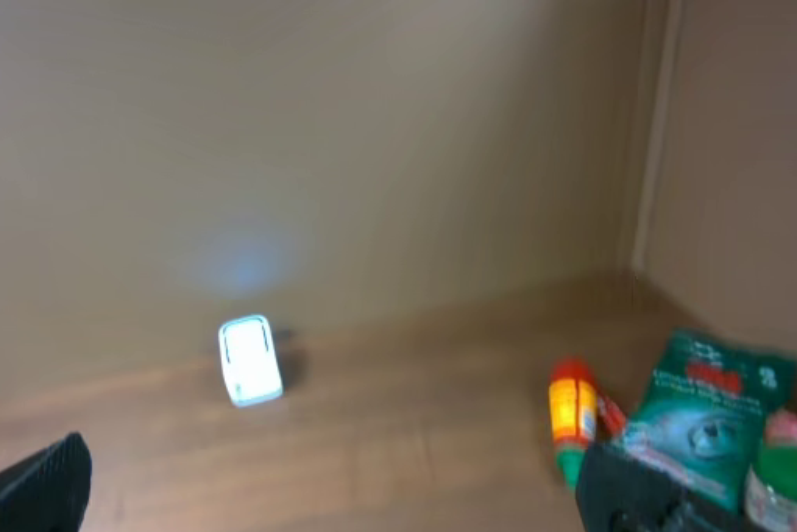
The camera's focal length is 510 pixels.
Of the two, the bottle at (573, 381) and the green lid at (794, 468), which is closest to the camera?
The green lid is nearer.
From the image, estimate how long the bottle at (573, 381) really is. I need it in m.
Roughly 0.18 metres.
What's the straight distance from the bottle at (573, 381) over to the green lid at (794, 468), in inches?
Somewhere around 9 inches.
